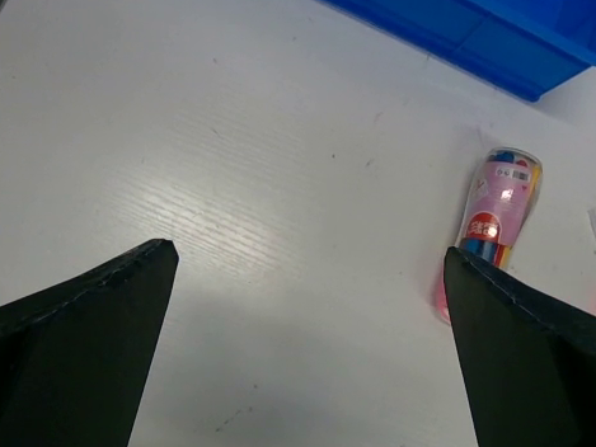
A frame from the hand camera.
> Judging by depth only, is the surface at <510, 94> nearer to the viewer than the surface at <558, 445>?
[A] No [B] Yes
A
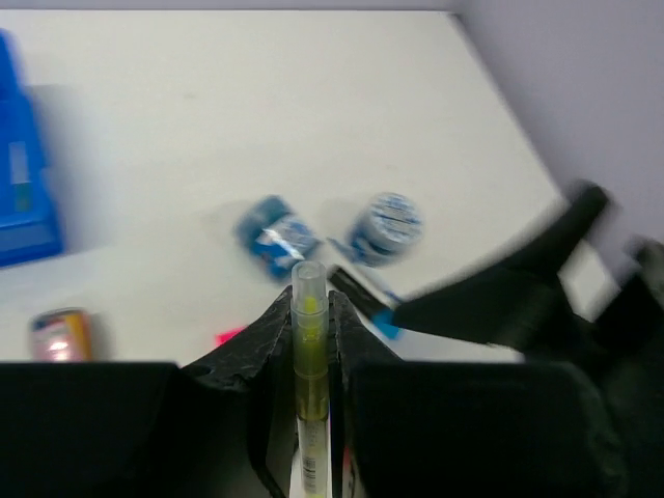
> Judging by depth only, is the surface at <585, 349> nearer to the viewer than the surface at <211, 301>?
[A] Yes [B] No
A
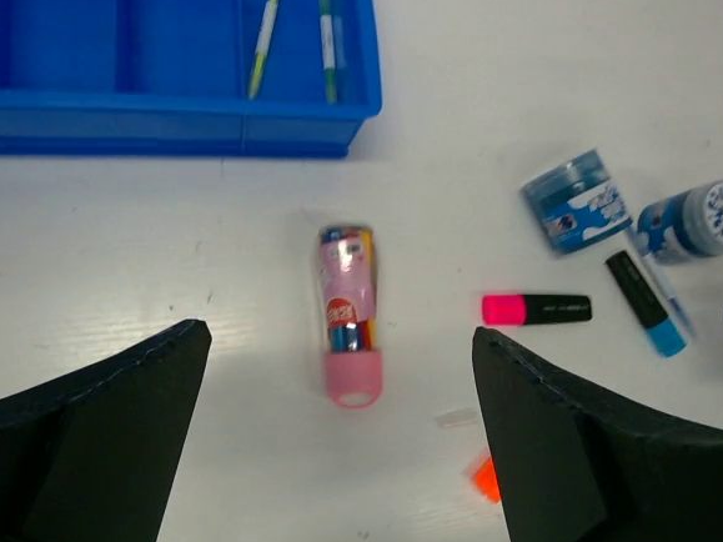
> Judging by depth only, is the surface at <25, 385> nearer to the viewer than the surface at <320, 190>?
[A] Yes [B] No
A
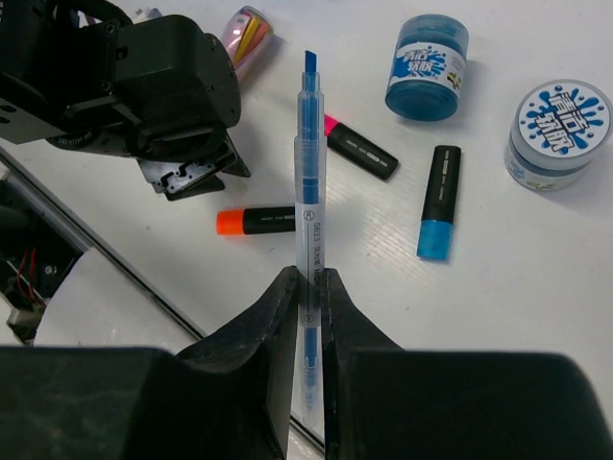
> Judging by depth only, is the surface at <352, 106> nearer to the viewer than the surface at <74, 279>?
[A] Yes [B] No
A
